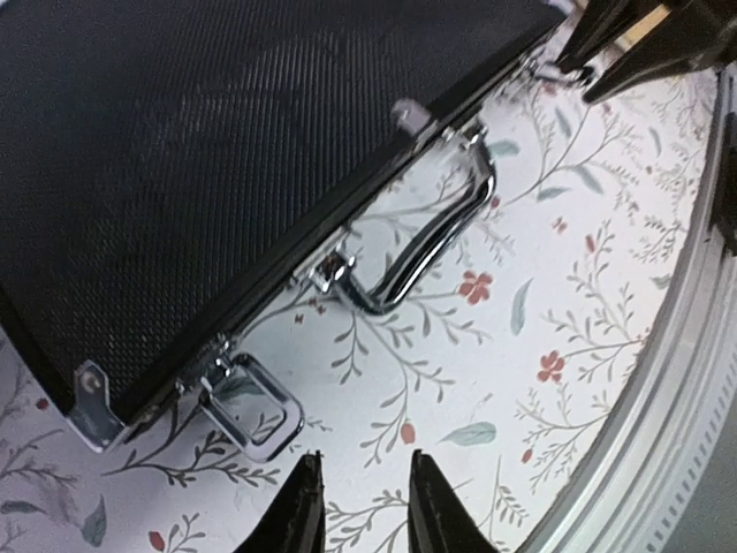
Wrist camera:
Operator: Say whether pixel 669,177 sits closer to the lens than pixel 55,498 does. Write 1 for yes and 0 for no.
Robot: 0
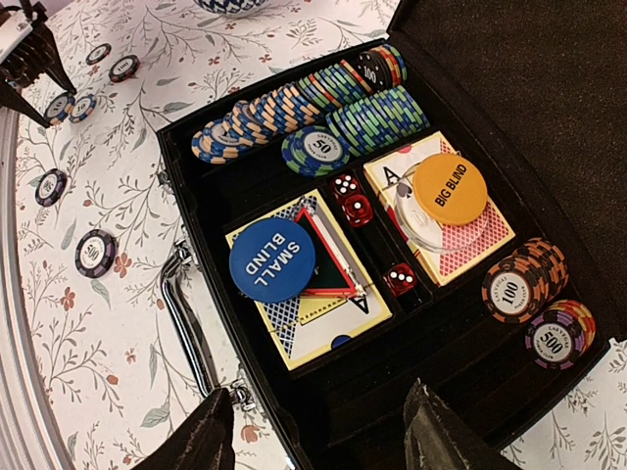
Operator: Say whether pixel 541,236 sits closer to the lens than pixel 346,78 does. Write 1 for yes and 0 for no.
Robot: 1
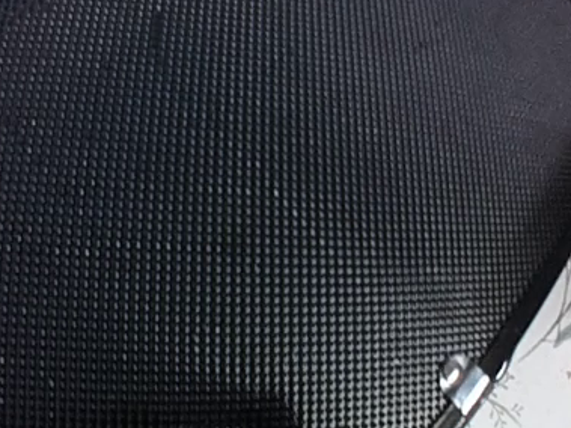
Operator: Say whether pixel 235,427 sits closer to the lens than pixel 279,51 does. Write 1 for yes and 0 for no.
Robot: 1
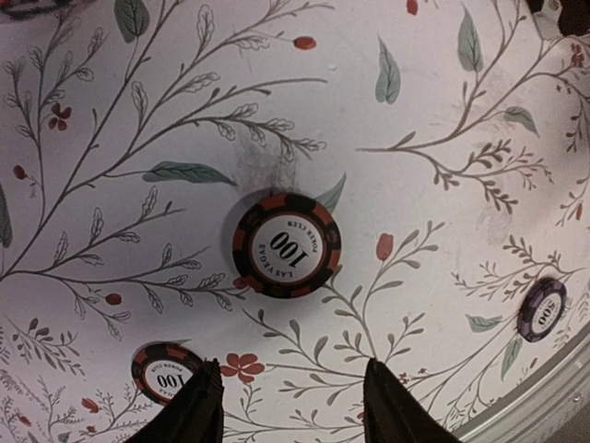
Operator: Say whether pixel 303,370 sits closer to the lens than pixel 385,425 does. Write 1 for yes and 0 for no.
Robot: 0
